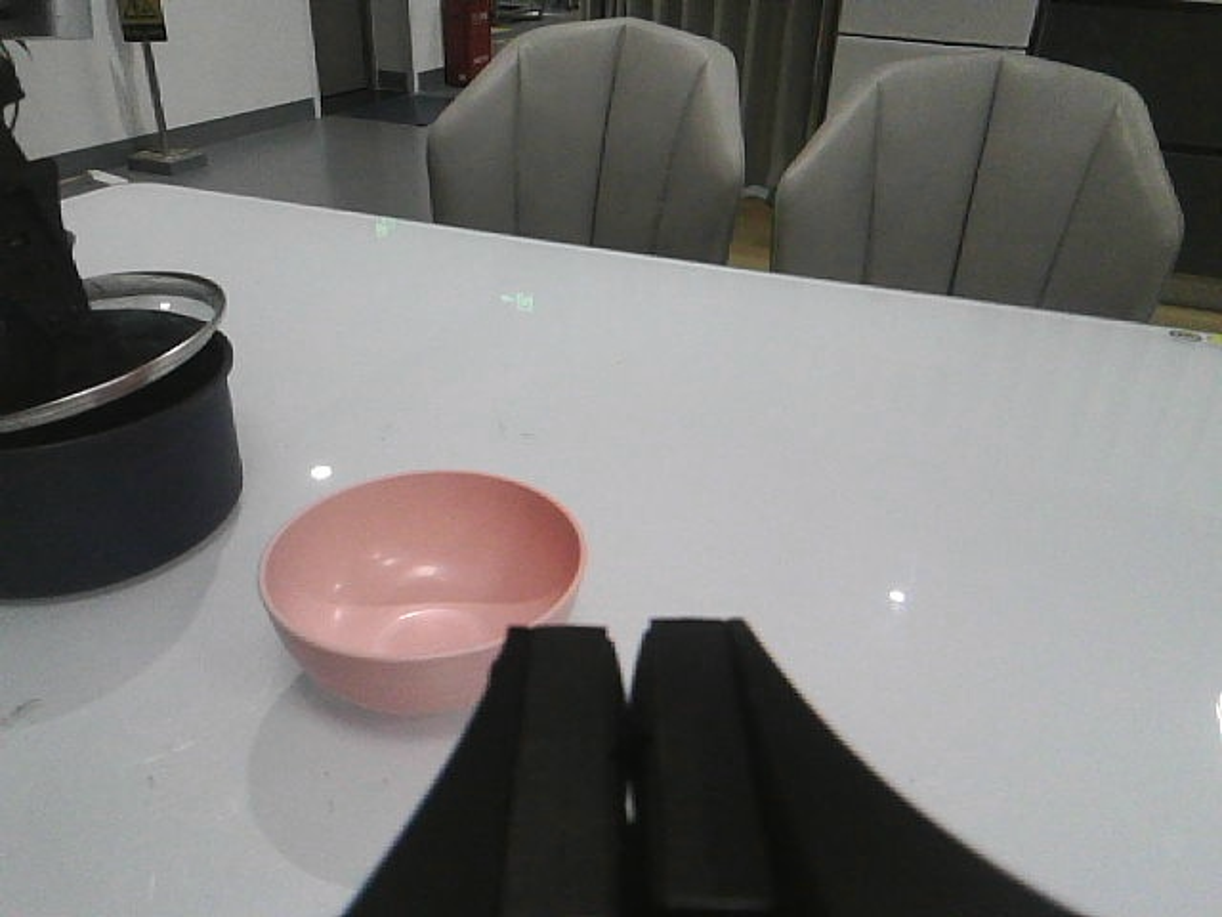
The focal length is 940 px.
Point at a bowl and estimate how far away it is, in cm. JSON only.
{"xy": [396, 583], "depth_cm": 43.8}
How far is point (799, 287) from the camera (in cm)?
87.2
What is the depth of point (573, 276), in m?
0.89
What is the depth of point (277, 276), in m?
0.86
